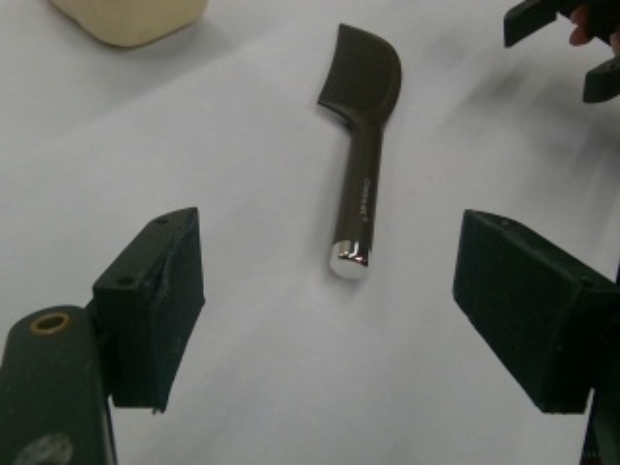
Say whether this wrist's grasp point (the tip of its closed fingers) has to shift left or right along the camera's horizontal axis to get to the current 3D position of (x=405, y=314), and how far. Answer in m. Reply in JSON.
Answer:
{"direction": "right", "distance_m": 0.044}

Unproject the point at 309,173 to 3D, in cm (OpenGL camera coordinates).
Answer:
(-0.1, 3.3, -23.9)

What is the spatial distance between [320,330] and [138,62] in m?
0.183

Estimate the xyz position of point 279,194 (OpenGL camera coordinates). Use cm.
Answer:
(-1.6, 2.0, -22.5)

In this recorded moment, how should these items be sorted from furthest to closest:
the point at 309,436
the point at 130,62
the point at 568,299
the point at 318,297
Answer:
the point at 130,62 > the point at 318,297 > the point at 309,436 > the point at 568,299

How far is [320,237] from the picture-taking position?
219 mm

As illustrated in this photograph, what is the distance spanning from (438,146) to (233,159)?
144mm

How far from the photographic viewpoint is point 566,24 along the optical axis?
0.449 metres

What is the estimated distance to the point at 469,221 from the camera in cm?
10.5

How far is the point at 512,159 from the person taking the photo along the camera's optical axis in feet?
1.012

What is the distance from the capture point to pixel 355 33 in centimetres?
32.1

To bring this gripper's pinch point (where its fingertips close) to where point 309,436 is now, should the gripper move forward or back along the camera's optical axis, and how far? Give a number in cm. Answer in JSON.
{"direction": "forward", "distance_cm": 5.7}

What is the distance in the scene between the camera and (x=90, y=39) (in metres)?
0.235

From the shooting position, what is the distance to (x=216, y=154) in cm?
22.4

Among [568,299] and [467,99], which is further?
[467,99]

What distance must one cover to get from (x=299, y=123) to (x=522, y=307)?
0.196 metres

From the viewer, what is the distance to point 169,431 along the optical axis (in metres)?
0.153

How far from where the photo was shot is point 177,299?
0.085 m

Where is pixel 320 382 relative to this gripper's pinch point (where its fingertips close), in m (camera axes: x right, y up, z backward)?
(0.001, -0.063, -0.069)

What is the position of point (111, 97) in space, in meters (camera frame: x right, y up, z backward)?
(-0.107, 0.073, -0.220)

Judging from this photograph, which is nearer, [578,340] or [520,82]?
[578,340]

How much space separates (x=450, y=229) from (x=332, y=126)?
9.5 cm

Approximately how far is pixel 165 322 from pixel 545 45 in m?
0.463

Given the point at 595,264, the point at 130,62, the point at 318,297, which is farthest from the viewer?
the point at 595,264

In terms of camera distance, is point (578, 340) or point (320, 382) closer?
point (578, 340)

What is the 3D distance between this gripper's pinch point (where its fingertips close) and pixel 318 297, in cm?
9.4

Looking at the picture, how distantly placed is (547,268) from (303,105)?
21.1 cm
